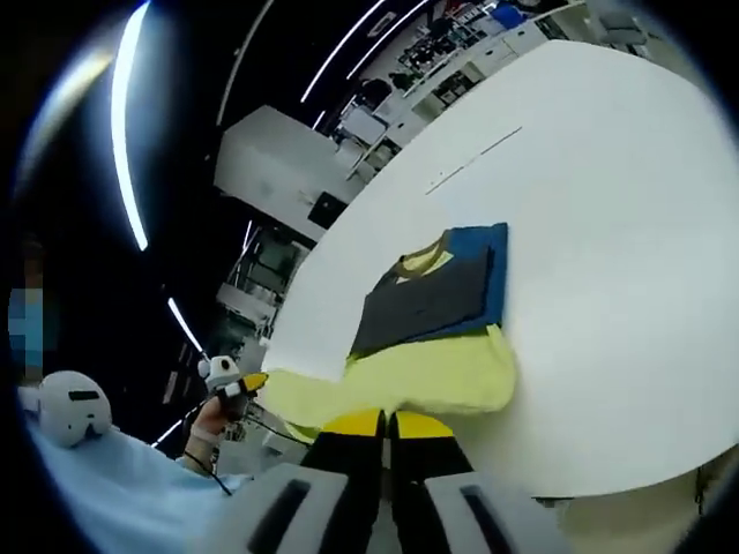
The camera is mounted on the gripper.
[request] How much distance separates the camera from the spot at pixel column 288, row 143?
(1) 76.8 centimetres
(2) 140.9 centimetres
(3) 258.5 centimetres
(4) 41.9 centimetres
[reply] 3
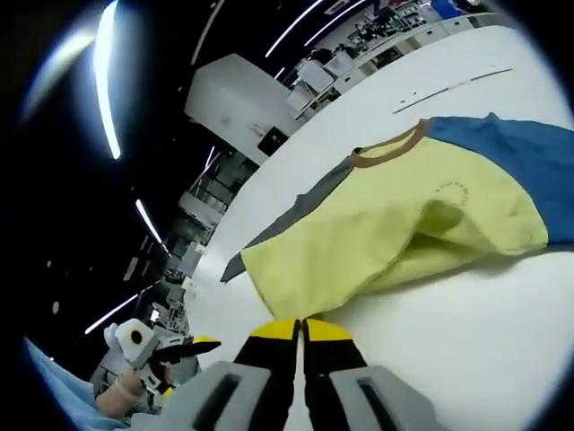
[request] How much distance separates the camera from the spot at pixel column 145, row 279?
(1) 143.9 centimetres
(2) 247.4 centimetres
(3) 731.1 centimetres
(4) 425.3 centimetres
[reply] 4
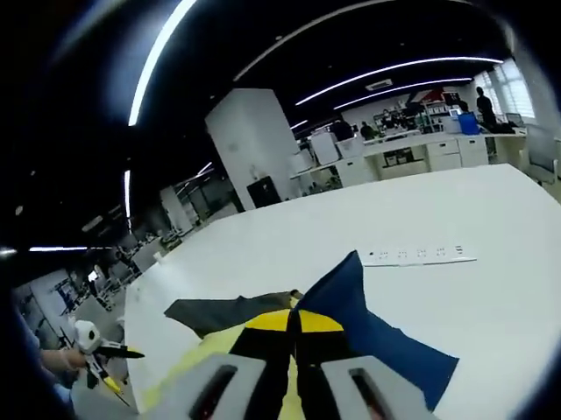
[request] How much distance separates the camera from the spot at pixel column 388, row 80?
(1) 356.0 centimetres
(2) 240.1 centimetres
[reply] 1
